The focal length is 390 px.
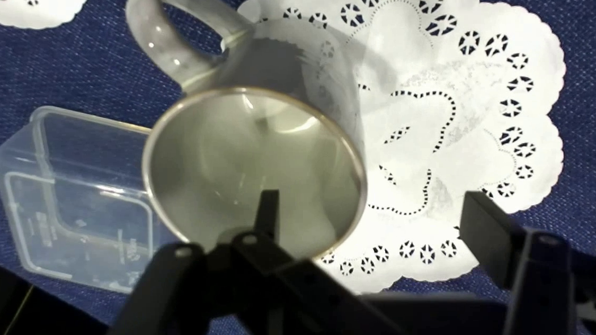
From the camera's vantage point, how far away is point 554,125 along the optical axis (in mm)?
247

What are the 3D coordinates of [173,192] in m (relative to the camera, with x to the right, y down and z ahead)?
(-0.050, 0.010, 0.155)

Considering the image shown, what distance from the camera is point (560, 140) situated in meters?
0.252

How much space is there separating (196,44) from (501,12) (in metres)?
0.179

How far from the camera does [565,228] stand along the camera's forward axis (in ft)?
0.947

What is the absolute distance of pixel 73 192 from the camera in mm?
244

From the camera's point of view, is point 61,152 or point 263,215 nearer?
point 263,215

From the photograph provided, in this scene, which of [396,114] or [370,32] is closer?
[370,32]

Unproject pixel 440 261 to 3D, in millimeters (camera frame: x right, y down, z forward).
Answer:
(116, 77, 318)

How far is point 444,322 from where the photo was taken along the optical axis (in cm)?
8.8

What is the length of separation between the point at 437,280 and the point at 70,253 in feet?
0.939

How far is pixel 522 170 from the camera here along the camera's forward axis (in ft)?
0.874

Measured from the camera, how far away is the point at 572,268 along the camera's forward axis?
10.8 centimetres

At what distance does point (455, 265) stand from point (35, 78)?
0.343 metres

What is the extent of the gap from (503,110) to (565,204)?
0.093 metres

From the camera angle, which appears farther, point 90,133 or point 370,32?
point 90,133

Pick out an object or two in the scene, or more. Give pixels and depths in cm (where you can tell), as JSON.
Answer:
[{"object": "doily", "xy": [464, 94], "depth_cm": 24.2}, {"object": "mug", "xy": [252, 153]}, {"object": "clear plastic box", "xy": [82, 201]}]

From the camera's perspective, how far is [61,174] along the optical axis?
0.239 meters
